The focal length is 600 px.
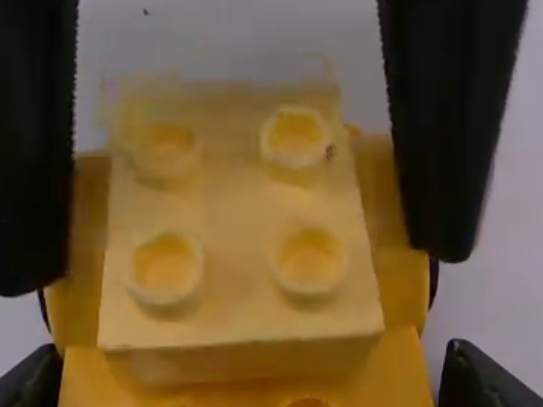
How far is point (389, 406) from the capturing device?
0.08 meters

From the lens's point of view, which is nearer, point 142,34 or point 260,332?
point 260,332

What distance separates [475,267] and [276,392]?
5.4cm

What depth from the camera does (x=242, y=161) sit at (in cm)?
8.1

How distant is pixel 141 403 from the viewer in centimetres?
8.2

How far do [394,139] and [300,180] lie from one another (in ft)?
0.06

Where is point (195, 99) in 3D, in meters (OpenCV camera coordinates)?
(-0.011, -0.016, 0.087)

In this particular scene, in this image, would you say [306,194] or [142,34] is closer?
[306,194]

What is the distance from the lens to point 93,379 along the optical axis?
84 mm

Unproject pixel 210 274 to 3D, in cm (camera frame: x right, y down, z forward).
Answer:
(-0.7, 0.9, 7.4)

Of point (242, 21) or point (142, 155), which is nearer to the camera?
point (142, 155)

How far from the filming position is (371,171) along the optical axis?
93 millimetres

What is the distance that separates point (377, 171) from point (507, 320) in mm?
42

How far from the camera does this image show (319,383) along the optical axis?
0.08 m

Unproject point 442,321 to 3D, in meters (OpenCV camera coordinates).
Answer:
(0.031, 0.021, 0.111)

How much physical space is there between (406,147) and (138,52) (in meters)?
0.09

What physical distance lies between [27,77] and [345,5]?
4.36 inches

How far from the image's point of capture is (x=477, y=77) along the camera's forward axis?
0.216ft

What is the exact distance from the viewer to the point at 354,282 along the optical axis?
2.91 inches

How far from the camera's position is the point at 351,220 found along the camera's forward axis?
78 mm

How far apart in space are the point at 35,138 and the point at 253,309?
3.4 centimetres
